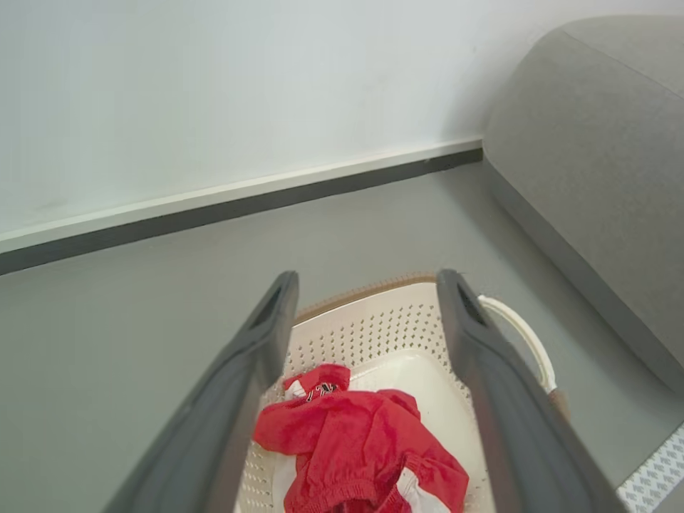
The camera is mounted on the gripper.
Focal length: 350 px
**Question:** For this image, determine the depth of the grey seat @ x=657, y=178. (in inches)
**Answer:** It's roughly 14.2 in from the lens.

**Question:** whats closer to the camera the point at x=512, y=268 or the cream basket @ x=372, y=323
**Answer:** I'd say the cream basket @ x=372, y=323.

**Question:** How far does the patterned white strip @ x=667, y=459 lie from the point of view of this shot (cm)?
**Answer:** It's 38.4 cm away.

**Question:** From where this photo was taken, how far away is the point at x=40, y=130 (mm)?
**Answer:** Close to 414 mm.

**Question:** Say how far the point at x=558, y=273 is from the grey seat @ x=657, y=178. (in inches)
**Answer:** 9.4 in

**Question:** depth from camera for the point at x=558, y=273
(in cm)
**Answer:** It's about 56.7 cm away.

